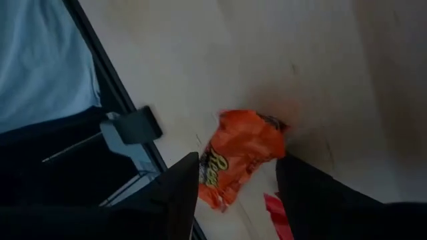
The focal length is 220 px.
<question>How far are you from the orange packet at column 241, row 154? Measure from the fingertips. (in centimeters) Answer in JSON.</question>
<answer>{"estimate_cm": 1.6}</answer>
